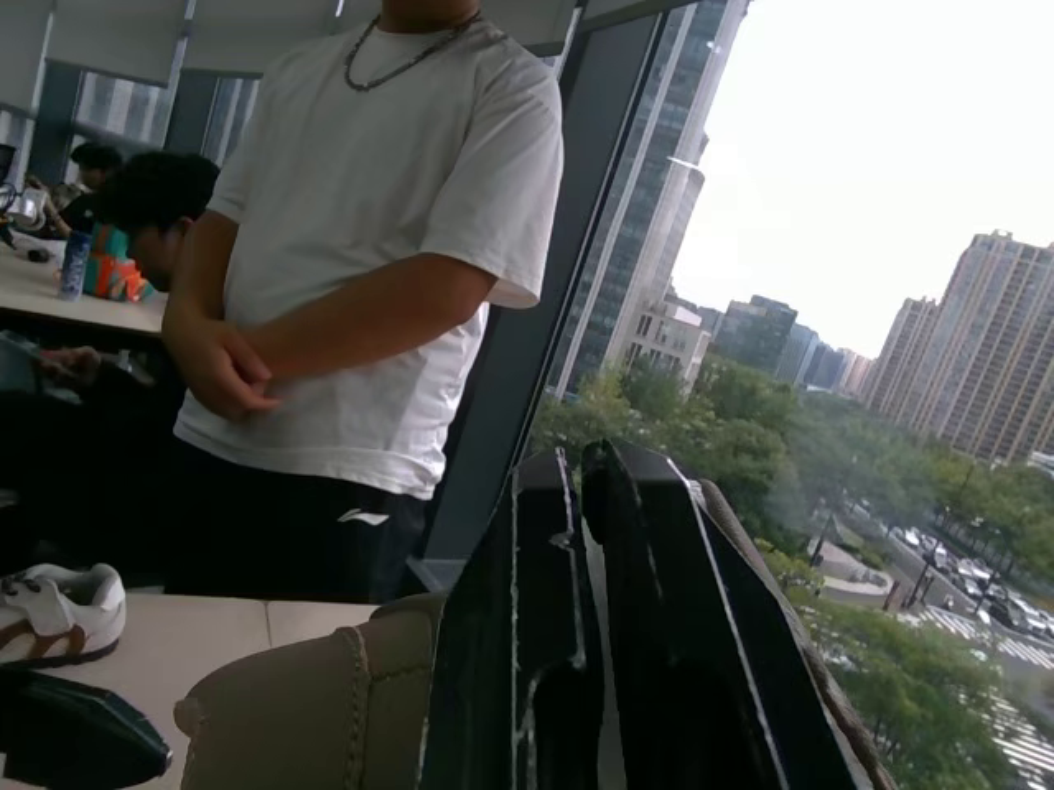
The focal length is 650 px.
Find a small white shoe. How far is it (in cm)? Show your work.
Location: (60, 616)
Endpoints: (63, 568), (63, 664)
Size in the image = 664 - 568 = 96 px
Actual size ≈ 6.9 cm
Distance = focal length * actual size / size in the image = 650 * 6.9 / 96 = 46.7 cm
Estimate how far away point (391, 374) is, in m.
0.80
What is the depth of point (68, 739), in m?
0.21
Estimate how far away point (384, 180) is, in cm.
77.4
